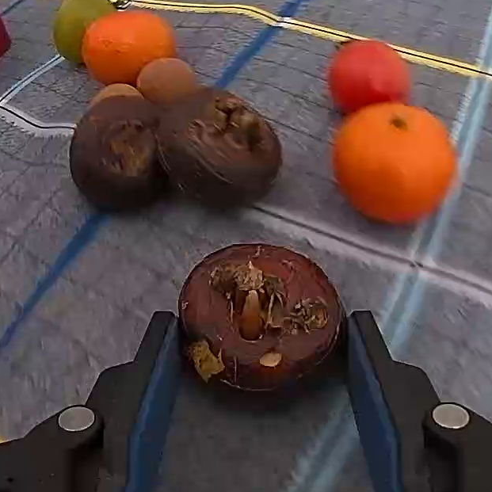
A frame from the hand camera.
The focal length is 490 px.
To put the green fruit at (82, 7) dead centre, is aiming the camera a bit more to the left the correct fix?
yes
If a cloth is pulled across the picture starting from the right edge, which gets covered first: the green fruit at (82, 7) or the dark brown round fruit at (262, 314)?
the dark brown round fruit
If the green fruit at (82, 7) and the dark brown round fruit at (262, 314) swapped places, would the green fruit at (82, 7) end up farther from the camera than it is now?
no
